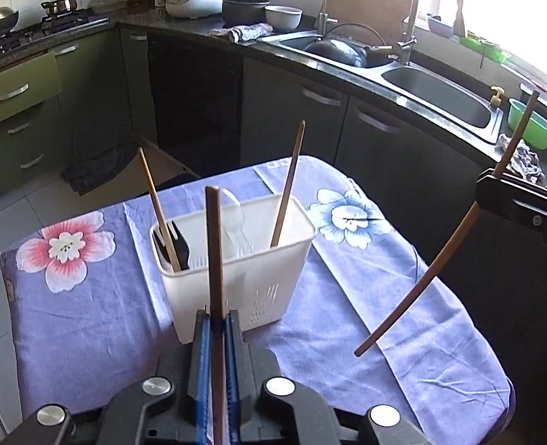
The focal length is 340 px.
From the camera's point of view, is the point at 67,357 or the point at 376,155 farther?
the point at 376,155

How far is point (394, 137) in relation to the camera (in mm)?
830

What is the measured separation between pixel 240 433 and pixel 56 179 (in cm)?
199.7

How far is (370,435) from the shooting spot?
0.064 meters

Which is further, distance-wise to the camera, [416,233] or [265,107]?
[265,107]

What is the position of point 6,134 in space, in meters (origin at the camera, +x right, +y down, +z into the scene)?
(-1.259, -0.455, 1.203)

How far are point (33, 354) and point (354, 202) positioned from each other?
556mm

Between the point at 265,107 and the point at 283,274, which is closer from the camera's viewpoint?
the point at 283,274

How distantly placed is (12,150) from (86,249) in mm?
1372

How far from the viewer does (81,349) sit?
0.337m

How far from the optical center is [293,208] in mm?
331

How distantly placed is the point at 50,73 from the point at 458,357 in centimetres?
170.4

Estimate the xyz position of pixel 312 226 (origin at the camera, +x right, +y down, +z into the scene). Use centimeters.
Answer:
(3.6, 0.4, 30.8)

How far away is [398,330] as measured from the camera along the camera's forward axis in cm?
42.0

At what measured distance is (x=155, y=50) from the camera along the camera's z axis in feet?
4.261

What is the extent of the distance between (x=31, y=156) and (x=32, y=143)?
0.277ft

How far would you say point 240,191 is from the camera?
0.577 metres

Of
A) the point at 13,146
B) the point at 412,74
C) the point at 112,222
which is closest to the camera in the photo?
the point at 112,222

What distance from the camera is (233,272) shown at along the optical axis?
0.929 ft

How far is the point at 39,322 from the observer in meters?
0.349

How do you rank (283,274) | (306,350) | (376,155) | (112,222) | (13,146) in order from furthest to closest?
(13,146) > (376,155) > (112,222) > (306,350) > (283,274)

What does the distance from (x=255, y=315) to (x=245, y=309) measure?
29mm

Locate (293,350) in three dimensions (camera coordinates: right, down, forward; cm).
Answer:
(2.7, 15.3, 38.4)
